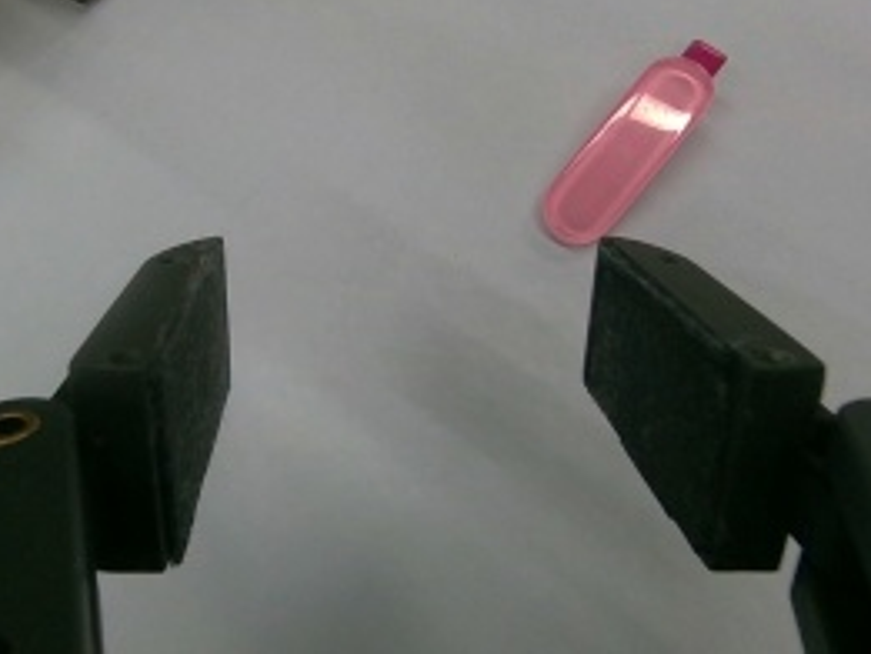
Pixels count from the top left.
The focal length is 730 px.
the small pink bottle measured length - 5 cm.
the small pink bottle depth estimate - 15 cm.
